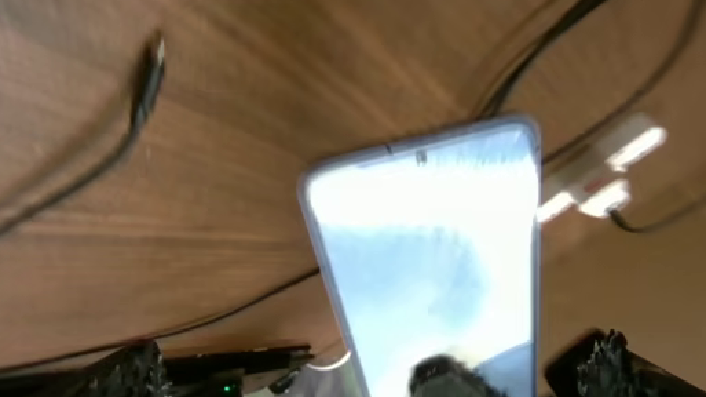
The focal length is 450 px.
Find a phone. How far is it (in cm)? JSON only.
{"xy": [419, 206], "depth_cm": 13.8}
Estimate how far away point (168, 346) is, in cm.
41.1
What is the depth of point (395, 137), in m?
0.294
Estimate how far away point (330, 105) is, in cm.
24.4
